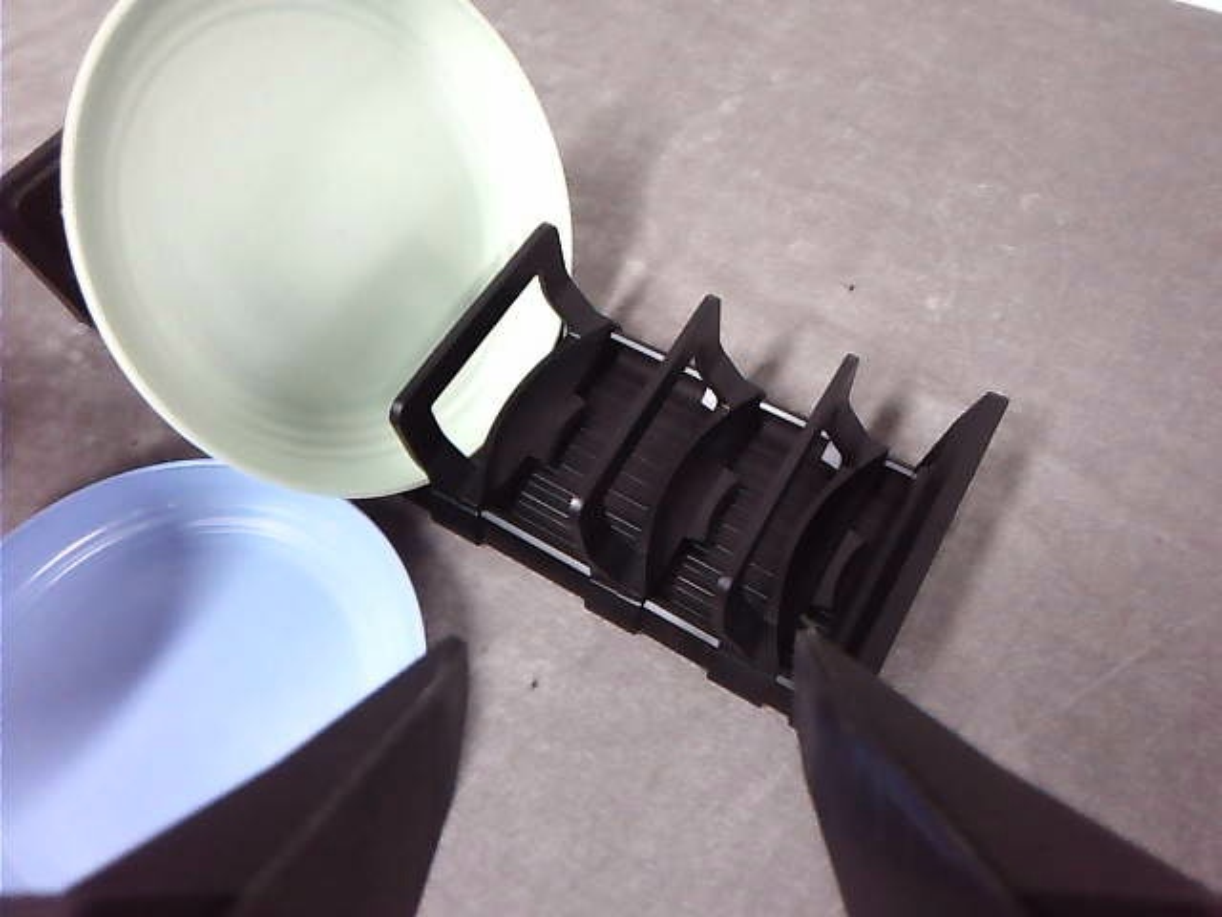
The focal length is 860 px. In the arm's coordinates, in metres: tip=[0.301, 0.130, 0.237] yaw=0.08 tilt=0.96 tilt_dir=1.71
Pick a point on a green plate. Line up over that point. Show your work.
Green plate: at (308, 230)
Going straight down, the gripper lands at: (672, 879)
Error right in the picture ≈ -0.127 m
Error up in the picture ≈ 0.204 m
Picture right, in the arm's axes = (cos(yaw), sin(yaw)) = (cos(0.08), sin(0.08)) = (0.997, 0.080)
Picture up, in the arm's axes = (-sin(yaw), cos(yaw)) = (-0.080, 0.997)
Move = error right · picture right + error up · picture up = -0.127 · (0.997, 0.080) + 0.204 · (-0.080, 0.997) = (-0.143, 0.193) m
New position = tip + move = (0.301, 0.130) + (-0.143, 0.193) = (0.158, 0.323) m
Distance to move = √((-0.143)² + 0.193²) = 0.240 m
Lined up before moving (within 0.02 m)? 0.240 ≥ 0.02, so no
